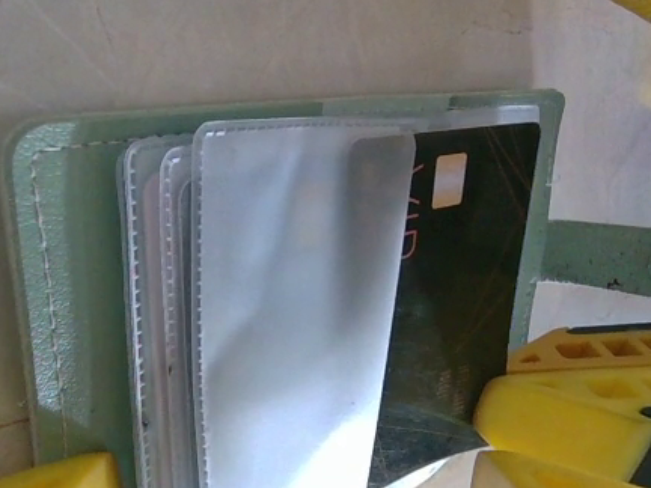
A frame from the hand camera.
<question>Going by the photo, to move the sage-green card holder at [58, 306] to where the dark credit card at [467, 274] is, would you go right or left?</question>
<answer>right</answer>
<question>Picture the gripper moving 0.03m forward the way it points: would its fingertips end up past the dark credit card at [467, 274]? Return a boolean.</question>
<answer>false</answer>
<question>The sage-green card holder at [58, 306] stays put; to reach it, must the dark credit card at [467, 274] move farther from the camera or closer to it?</question>
<answer>closer</answer>
